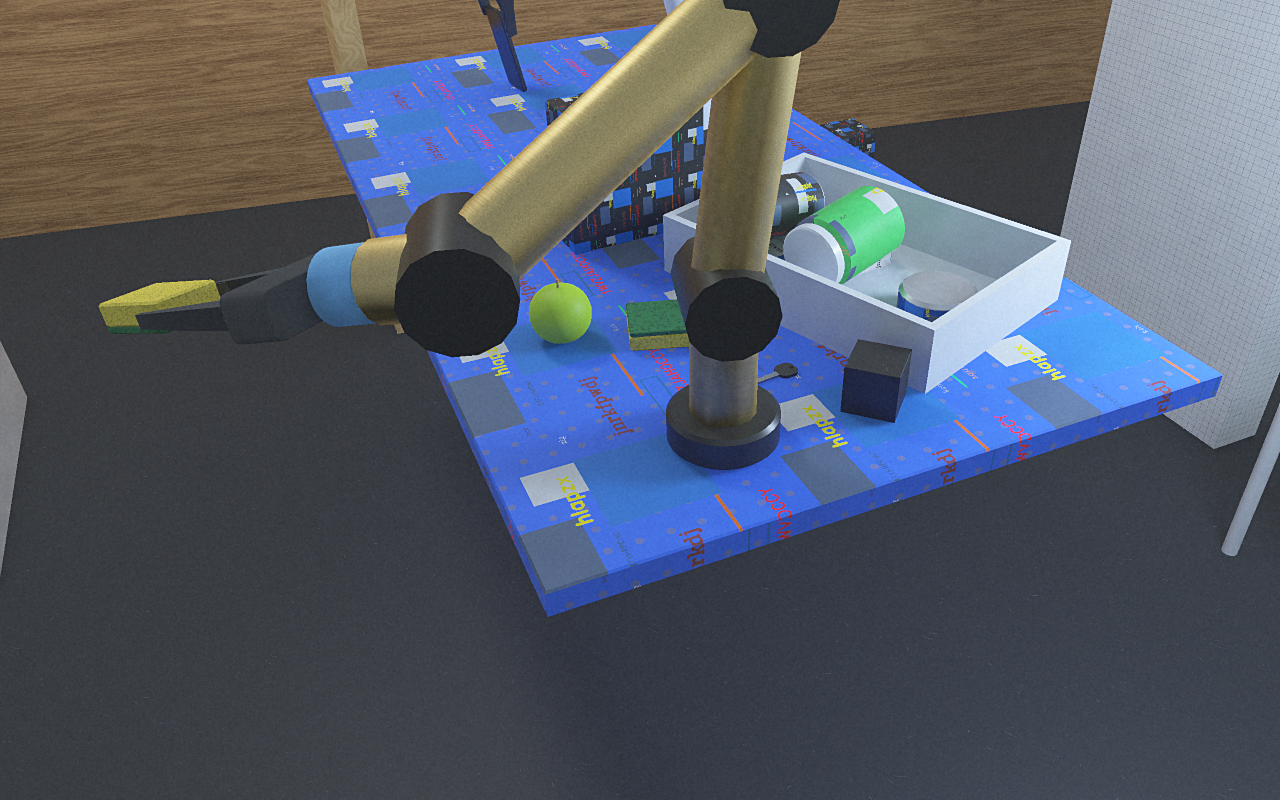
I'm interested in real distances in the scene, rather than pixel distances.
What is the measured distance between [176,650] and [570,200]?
155.3 centimetres

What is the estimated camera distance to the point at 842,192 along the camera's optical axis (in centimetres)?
131.7

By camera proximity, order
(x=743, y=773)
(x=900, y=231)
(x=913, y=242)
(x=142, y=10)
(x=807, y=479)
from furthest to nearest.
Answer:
(x=142, y=10) → (x=743, y=773) → (x=913, y=242) → (x=900, y=231) → (x=807, y=479)

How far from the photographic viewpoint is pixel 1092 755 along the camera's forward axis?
1620mm

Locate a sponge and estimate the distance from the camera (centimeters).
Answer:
[154,301], 79.4 centimeters

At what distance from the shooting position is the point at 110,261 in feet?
10.46

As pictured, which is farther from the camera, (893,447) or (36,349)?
(36,349)

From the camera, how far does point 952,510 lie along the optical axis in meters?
2.10

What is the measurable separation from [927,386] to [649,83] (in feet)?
1.56

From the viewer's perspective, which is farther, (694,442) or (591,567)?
(694,442)

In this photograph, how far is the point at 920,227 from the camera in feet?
4.10

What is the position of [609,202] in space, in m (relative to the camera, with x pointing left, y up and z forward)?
(0.039, 0.250, 1.280)

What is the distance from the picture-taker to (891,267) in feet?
4.04

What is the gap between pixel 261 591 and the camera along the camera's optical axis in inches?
78.34

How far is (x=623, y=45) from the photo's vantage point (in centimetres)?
202.9

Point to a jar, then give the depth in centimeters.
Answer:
(847, 235), 111.0 centimeters

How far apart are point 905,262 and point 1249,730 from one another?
1.05 meters

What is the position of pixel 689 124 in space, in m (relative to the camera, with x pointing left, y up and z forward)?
(-0.062, 0.346, 1.271)

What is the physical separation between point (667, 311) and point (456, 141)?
0.69m
